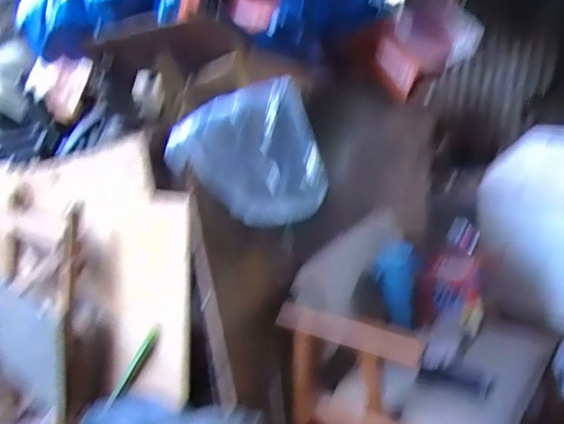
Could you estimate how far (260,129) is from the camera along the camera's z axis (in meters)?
1.214

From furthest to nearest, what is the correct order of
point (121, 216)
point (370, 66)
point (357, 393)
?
point (121, 216), point (370, 66), point (357, 393)

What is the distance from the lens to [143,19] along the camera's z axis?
1599 millimetres

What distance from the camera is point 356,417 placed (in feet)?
4.457

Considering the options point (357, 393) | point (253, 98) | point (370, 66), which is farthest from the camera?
point (370, 66)

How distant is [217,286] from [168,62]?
738 millimetres

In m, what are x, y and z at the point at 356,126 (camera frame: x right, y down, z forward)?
(0.217, -0.251, 1.561)

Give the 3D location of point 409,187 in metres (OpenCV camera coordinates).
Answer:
(0.407, -0.078, 1.700)

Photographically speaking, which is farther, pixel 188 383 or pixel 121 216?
pixel 121 216

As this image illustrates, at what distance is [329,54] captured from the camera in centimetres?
145.0

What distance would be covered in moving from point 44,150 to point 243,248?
49.69 inches

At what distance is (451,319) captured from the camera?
4.758 ft

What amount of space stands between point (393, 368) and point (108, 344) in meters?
0.974

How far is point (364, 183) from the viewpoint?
5.341ft

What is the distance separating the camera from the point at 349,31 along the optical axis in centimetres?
147.6

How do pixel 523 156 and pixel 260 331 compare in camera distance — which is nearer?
pixel 260 331

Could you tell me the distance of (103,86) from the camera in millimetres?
1835

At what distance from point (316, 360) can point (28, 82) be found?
1749mm

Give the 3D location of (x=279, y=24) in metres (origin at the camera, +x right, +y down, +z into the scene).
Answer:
(-0.006, -0.456, 1.296)

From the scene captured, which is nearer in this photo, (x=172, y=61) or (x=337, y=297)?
(x=337, y=297)

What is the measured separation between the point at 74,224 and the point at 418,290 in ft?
3.581

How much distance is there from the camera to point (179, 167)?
3.820 feet

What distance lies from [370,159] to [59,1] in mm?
1071
